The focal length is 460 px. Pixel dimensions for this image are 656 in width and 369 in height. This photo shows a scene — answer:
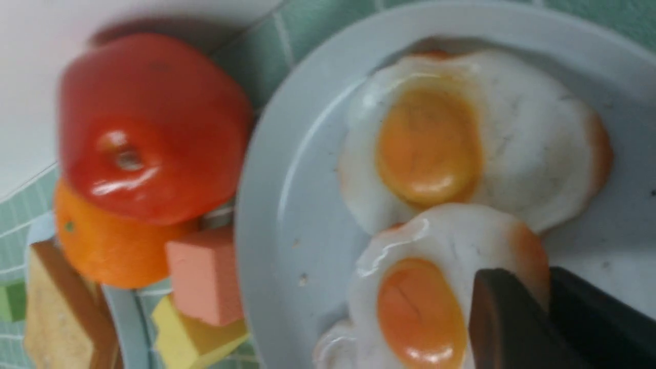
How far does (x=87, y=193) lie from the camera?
0.572 ft

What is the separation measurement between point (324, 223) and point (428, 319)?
6.6 cm

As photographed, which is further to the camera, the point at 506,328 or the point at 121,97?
the point at 121,97

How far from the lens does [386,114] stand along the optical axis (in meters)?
0.16

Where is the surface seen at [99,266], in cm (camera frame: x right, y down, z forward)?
(-11.8, 3.6, 23.1)

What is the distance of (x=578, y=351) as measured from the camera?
3.37 inches

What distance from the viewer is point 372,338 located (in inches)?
6.50

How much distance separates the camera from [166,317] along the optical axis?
233 mm

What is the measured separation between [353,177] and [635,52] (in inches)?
3.77

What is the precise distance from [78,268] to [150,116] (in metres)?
0.12

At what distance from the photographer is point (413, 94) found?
0.488ft

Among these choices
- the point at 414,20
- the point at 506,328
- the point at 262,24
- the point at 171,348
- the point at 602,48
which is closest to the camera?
the point at 506,328

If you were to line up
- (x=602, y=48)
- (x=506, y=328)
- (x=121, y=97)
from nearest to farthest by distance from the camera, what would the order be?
(x=506, y=328) → (x=602, y=48) → (x=121, y=97)

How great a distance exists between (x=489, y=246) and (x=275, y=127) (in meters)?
0.10

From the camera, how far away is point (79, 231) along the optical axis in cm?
22.8

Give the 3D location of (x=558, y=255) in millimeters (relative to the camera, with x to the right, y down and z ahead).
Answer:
(64, 18, 136)

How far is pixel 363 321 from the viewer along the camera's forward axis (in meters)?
0.17

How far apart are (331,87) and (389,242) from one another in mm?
60

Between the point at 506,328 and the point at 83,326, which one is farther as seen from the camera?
the point at 83,326

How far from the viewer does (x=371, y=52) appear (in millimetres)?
153

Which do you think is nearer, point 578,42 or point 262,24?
point 578,42

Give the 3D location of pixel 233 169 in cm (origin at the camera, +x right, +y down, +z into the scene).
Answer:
(-4.2, -1.0, 18.9)
